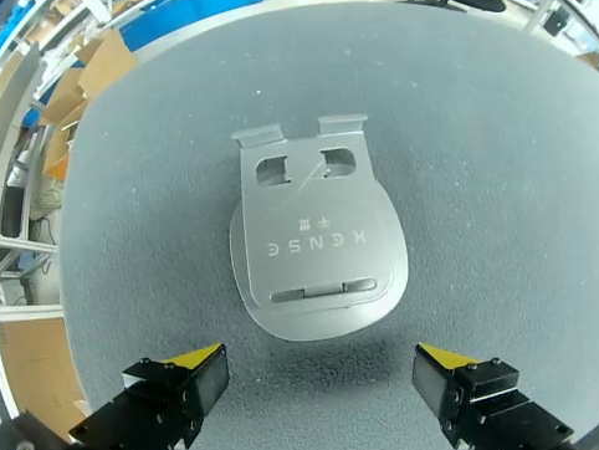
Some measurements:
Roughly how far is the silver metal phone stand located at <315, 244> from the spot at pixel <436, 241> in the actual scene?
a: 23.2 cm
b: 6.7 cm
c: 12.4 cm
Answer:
b
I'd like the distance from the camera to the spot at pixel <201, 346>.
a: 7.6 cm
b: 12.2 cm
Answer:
b
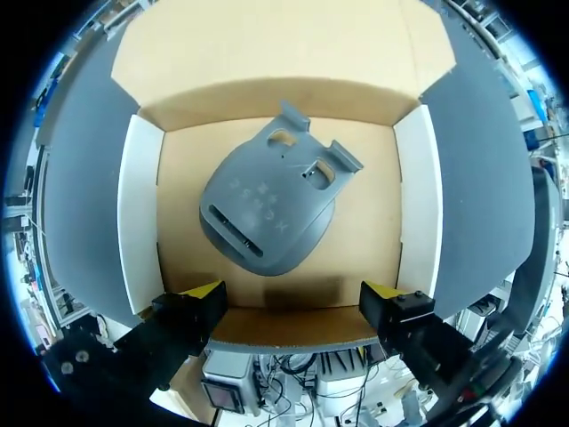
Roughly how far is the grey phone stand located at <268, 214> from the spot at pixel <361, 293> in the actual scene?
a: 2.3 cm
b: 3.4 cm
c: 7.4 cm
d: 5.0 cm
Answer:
c
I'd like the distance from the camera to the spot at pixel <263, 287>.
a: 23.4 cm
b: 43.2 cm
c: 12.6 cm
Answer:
c
